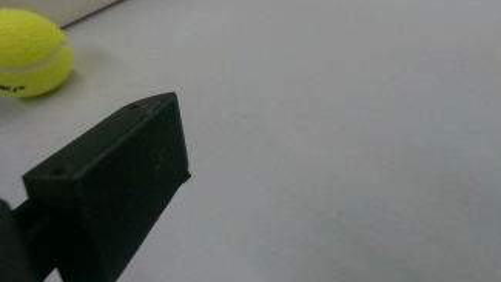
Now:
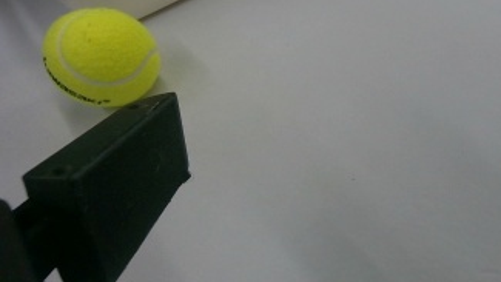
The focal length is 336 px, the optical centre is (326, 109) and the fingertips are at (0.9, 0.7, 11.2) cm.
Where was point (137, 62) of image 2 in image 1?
[49, 51]
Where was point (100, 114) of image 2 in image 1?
[17, 103]
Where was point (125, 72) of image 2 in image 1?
[37, 59]
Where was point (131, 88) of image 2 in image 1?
[45, 75]
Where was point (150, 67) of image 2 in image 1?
[62, 57]
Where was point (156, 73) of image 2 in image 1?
[70, 64]
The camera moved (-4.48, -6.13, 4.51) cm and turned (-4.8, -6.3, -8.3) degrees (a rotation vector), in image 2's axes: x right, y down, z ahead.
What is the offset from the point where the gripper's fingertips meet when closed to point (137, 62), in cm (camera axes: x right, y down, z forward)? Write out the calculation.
Same point in image 1: (49, 51)
Lens distortion: small
Without the rotation = (49, 51) rotated by (4.8, 6.3, 8.3) degrees = (113, -8)
Shift in y = -8 − 62 = -70 px
Pixels from centre = -8 − 109 = -117 px
Depth = (focal length × move down − pixels from centre × move ahead) / shift = (336 × (-6.13) − (-117) × 4.51) / (-70) = (-2059.68 − (-527.67)) / (-70) = -1532.01 / (-70) = 21.9 cm
Right of the camera = (x − centre x) × depth / focal length = (137 − 326) × 21.9 / 336 = -12.3 cm
Down from the camera = (y − centre y) × depth / focal length = (62 − 109) × 21.9 / 336 = -3.1 cm
From the fingertips = (right, down, depth) − fingertips = (-12.3, -3.1, 21.9) − (0.9, 0.7, 11.2) = (-13.2, -3.8, 10.7) cm
Between the fingers? no
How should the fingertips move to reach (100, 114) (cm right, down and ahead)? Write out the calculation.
Same point in image 1: (17, 103)
Lens distortion: small
Without the rotation = (17, 103) rotated by (4.8, 6.3, 8.3) degrees = (82, 38)
Shift in y = 38 − 114 = -76 px
Pixels from centre = 38 − 109 = -71 px
Depth = (focal length × move down − pixels from centre × move ahead) / shift = (336 × (-6.13) − (-71) × 4.51) / (-76) = (-2059.68 − (-320.21)) / (-76) = -1739.47 / (-76) = 22.9 cm
Right of the camera = (x − centre x) × depth / focal length = (100 − 326) × 22.9 / 336 = -15.4 cm
Down from the camera = (y − centre y) × depth / focal length = (114 − 109) × 22.9 / 336 = 0.3 cm
From the fingertips = (right, down, depth) − fingertips = (-15.4, 0.3, 22.9) − (0.9, 0.7, 11.2) = (-16.3, -0.4, 11.7) cm
Between the fingers? no
